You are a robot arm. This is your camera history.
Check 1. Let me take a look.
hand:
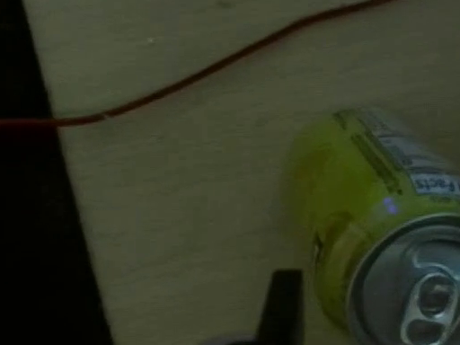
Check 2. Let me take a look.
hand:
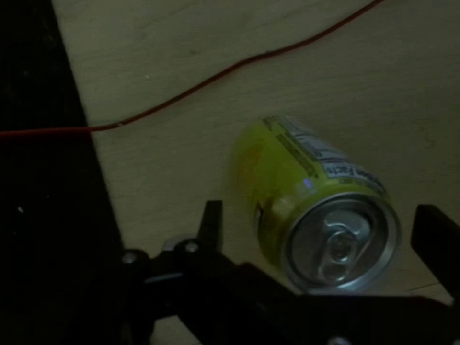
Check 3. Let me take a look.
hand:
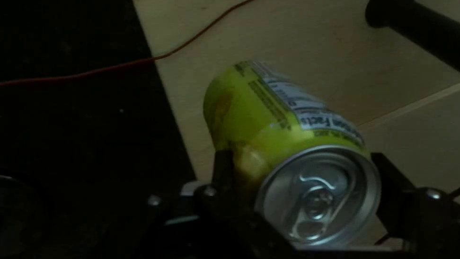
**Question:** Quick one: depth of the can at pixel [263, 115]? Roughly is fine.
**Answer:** Around 157 millimeters.

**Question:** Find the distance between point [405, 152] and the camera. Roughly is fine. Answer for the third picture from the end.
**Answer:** The camera is 208 millimeters from point [405, 152].

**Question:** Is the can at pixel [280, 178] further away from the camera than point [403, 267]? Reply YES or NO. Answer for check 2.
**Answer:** NO

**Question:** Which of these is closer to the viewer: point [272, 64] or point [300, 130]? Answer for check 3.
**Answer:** Point [300, 130] is closer.

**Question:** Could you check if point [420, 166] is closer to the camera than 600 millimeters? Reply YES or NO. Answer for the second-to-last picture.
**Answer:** YES

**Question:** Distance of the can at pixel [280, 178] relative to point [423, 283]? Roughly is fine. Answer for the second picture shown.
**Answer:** Approximately 248 millimeters.

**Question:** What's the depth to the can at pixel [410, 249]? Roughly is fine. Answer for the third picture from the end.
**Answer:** Roughly 181 millimeters.

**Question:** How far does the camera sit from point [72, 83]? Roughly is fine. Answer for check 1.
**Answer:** Roughly 293 millimeters from the viewpoint.

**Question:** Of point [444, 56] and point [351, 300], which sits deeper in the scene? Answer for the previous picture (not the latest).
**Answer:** My answer is point [444, 56].

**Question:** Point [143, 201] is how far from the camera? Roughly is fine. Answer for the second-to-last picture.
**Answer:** I'd say 268 millimeters.

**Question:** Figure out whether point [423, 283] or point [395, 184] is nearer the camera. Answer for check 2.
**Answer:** Point [395, 184], I think.

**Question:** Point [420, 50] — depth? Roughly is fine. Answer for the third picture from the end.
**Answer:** It's roughly 283 millimeters from the lens.

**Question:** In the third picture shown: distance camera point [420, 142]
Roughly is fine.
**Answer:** That's 589 millimeters.

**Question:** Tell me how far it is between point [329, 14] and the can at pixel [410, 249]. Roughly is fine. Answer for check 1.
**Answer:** roughly 133 millimeters

